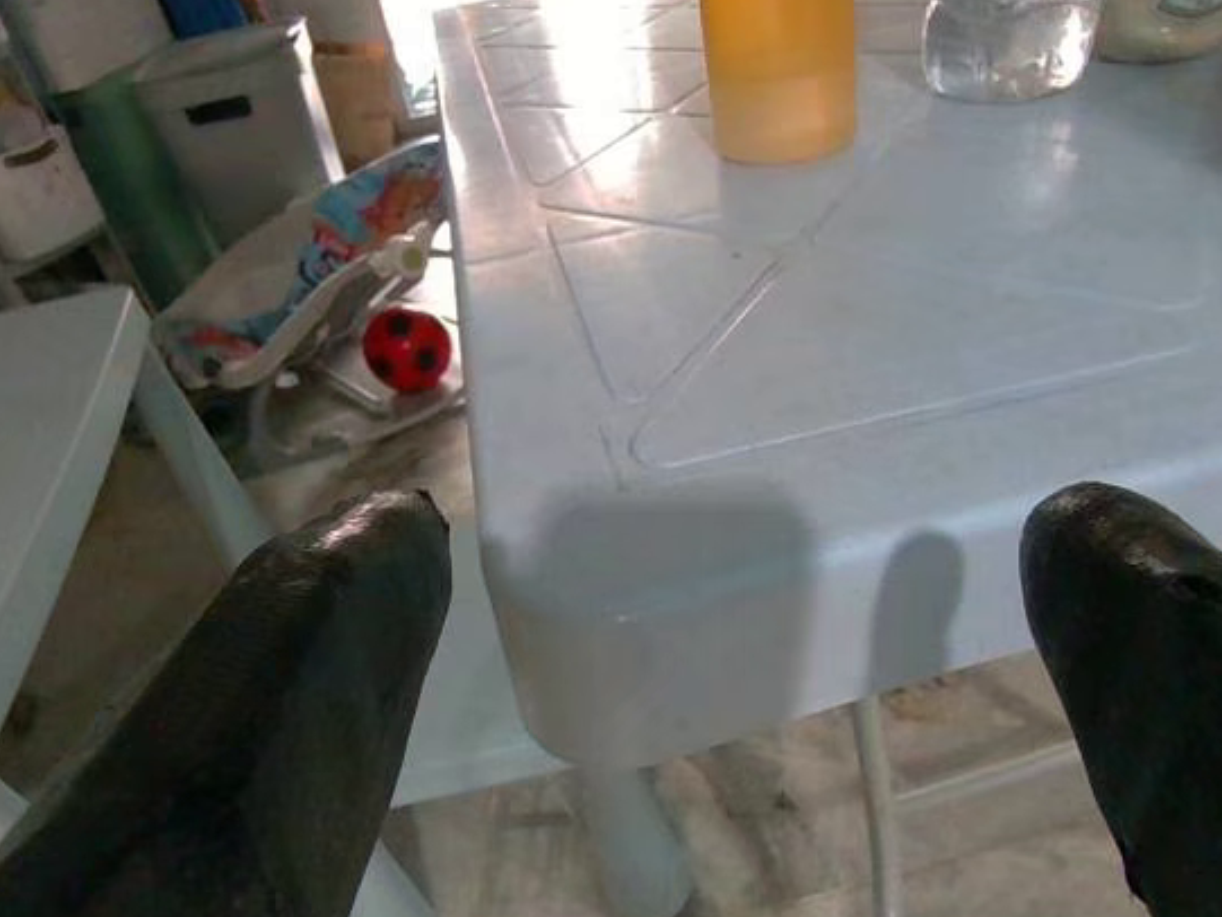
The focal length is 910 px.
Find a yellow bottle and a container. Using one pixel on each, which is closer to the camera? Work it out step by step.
Yellow bottle: pixel (775, 7), depth ≈ 29.4 cm
Container: pixel (1173, 3), depth ≈ 35.7 cm
Comparison: 29.4 < 35.7
Closer to the camera: yellow bottle
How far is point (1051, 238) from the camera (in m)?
0.24
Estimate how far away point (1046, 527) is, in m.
0.10
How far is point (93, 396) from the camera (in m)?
0.83
